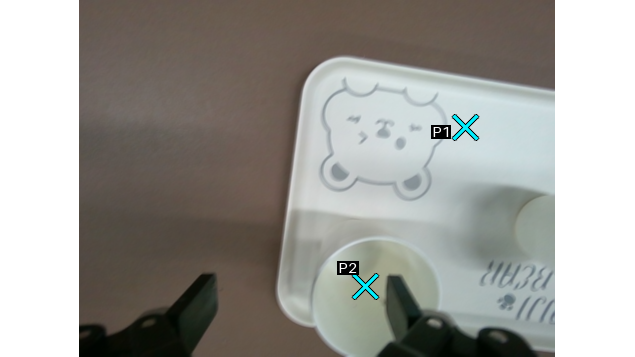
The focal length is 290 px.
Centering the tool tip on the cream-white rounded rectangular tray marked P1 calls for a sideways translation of 0.132 metres to the right.
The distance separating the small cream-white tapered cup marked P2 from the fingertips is 0.098 metres.
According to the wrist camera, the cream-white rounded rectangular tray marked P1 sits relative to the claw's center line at 0.100 metres up.
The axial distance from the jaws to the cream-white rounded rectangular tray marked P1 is 0.084 metres.
